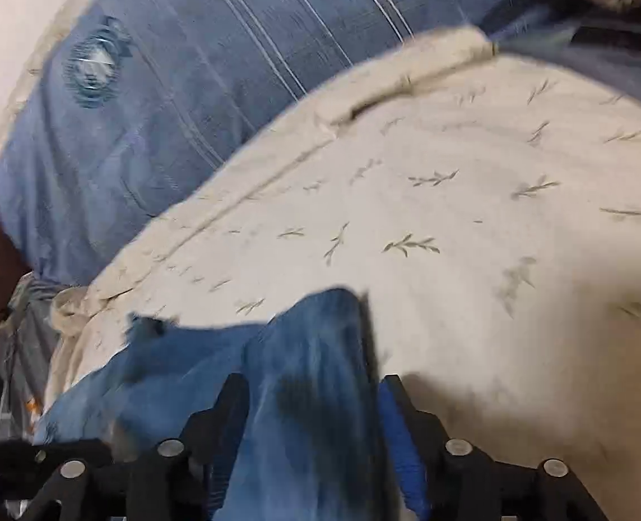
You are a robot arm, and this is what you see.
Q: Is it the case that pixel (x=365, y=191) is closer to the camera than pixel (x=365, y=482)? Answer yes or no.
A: no
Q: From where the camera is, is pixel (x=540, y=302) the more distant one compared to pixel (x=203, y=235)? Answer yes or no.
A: no
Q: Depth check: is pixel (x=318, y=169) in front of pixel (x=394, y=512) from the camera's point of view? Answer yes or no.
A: no
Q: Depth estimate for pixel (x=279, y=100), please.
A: around 40.3 cm
